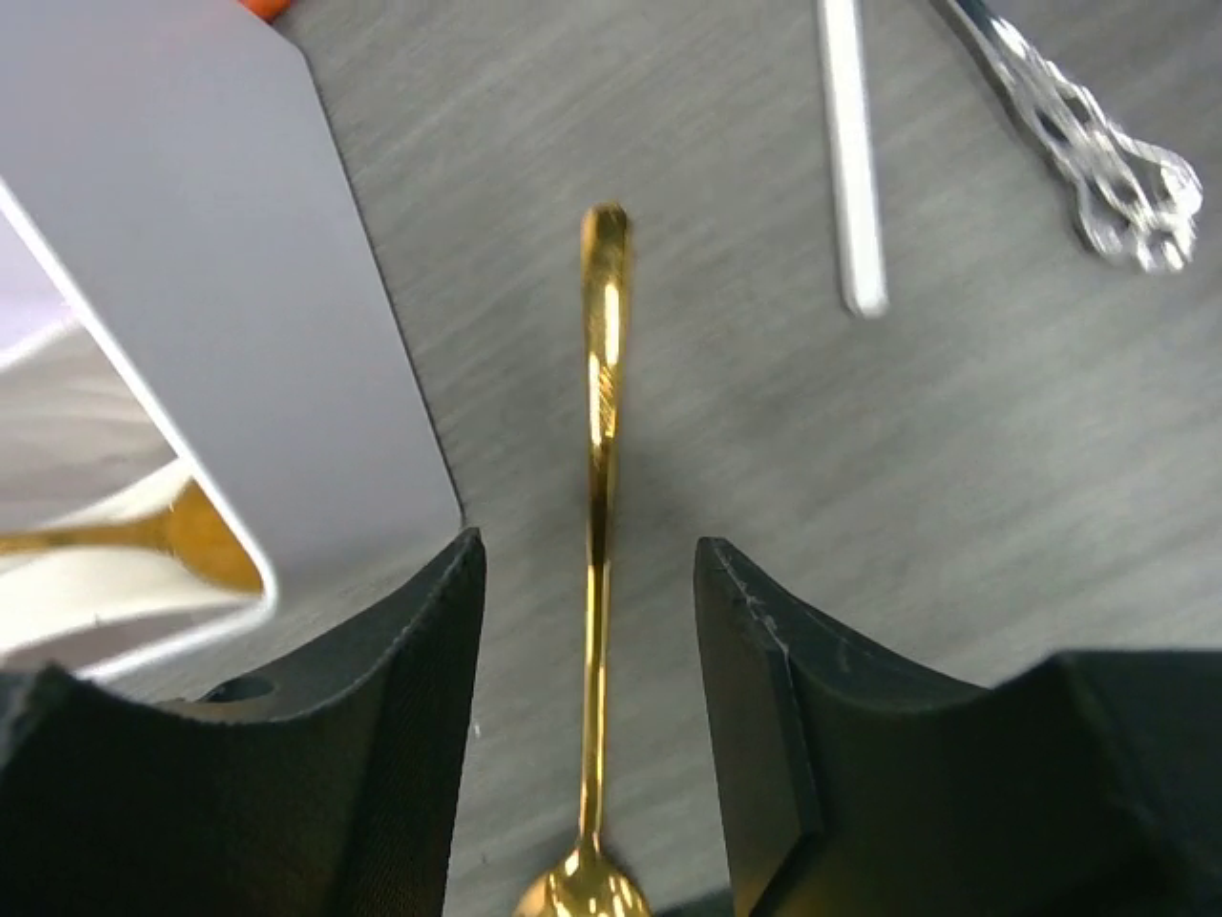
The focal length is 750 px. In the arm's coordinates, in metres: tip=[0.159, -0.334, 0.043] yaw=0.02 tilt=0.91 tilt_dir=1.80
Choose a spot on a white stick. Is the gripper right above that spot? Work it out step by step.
White stick: at (863, 276)
Going straight down, the gripper lands at: (629, 539)
Offset right in the picture ≈ 0.052 m
Offset up in the picture ≈ 0.057 m
Picture right, in the arm's axes = (cos(yaw), sin(yaw)) = (cos(0.02), sin(0.02)) = (1.000, 0.020)
Picture up, in the arm's axes = (-sin(yaw), cos(yaw)) = (-0.020, 1.000)
Move = offset right · picture right + offset up · picture up = 0.052 · (1.000, 0.020) + 0.057 · (-0.020, 1.000) = (0.051, 0.058) m
Target = tip + move = (0.159, -0.334) + (0.051, 0.058) = (0.210, -0.276) m
Distance to move = √(0.051² + 0.058²) = 0.077 m
Lined up (within 0.02 m)? 0.077 ≥ 0.02, so no
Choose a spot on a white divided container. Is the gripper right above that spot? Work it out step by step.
White divided container: at (176, 191)
Going straight down, the gripper lands at: (629, 539)
Offset right in the picture ≈ -0.065 m
Offset up in the picture ≈ 0.065 m
Picture right, in the arm's axes = (cos(yaw), sin(yaw)) = (cos(0.02), sin(0.02)) = (1.000, 0.020)
Picture up, in the arm's axes = (-sin(yaw), cos(yaw)) = (-0.020, 1.000)
Move = offset right · picture right + offset up · picture up = -0.065 · (1.000, 0.020) + 0.065 · (-0.020, 1.000) = (-0.066, 0.064) m
Target = tip + move = (0.159, -0.334) + (-0.066, 0.064) = (0.093, -0.270) m
Distance to move = √((-0.066)² + 0.064²) = 0.092 m
Lined up (within 0.02 m)? 0.092 ≥ 0.02, so no
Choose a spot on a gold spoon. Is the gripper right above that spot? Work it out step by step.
Gold spoon: at (583, 887)
Going straight down, the gripper lands at: (629, 539)
Offset right in the picture ≈ -0.013 m
Offset up in the picture ≈ -0.086 m
Picture right, in the arm's axes = (cos(yaw), sin(yaw)) = (cos(0.02), sin(0.02)) = (1.000, 0.020)
Picture up, in the arm's axes = (-sin(yaw), cos(yaw)) = (-0.020, 1.000)
Move = offset right · picture right + offset up · picture up = -0.013 · (1.000, 0.020) + (-0.086) · (-0.020, 1.000) = (-0.011, -0.086) m
Target = tip + move = (0.159, -0.334) + (-0.011, -0.086) = (0.148, -0.420) m
Distance to move = √((-0.011)² + (-0.086)²) = 0.087 m
Lined up (within 0.02 m)? 0.087 ≥ 0.02, so no
